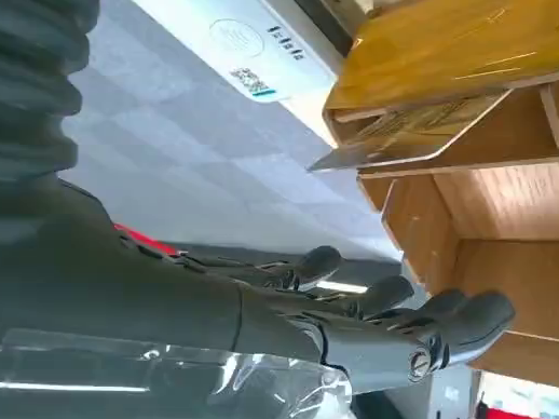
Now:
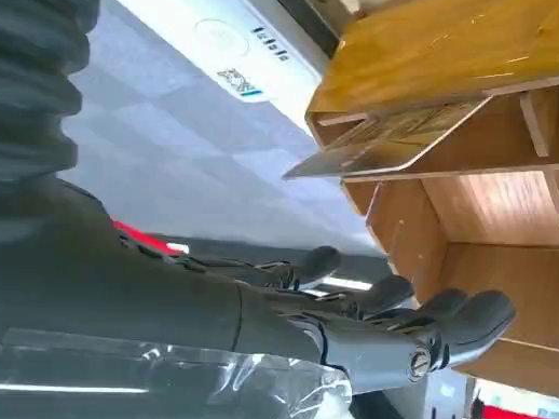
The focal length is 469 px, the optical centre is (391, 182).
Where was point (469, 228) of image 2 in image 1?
[482, 224]
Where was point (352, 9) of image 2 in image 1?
[366, 8]
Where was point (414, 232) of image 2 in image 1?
[428, 229]
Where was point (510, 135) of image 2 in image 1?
[527, 129]
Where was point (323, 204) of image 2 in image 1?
[322, 209]
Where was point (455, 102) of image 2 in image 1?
[476, 95]
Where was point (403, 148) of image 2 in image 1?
[429, 139]
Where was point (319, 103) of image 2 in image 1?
[337, 99]
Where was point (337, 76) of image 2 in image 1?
[352, 73]
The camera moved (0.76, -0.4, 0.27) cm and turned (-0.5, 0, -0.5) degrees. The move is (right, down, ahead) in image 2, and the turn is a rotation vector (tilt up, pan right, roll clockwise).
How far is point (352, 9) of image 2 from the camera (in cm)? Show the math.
Same point in image 1: (366, 8)
Lens distortion: small
With the camera's turn undone = (366, 8) rotated by (0.5, 0, 0.5) degrees = (367, 3)
Parallax in x = 367 - 352 = 15 px
Pixels from centre = 367 - 391 = -24 px
Depth = (focal length * move right - pixels from centre * move ahead) / parallax = (469 * 0.76 - (-24) * 0.27) / 15 = (356.44 - (-6.48)) / 15 = 362.92 / 15 = 24.2 cm
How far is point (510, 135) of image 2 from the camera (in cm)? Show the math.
Same point in image 1: (527, 129)
Lens distortion: small
With the camera's turn undone = (527, 129) rotated by (0.5, 0, 0.5) degrees = (528, 126)
Parallax in x = 528 - 510 = 18 px
Pixels from centre = 528 - 391 = 137 px
Depth = (focal length * move right - pixels from centre * move ahead) / parallax = (469 * 0.76 - 137 * 0.27) / 18 = (356.44 - 36.99) / 18 = 319.45 / 18 = 17.7 cm
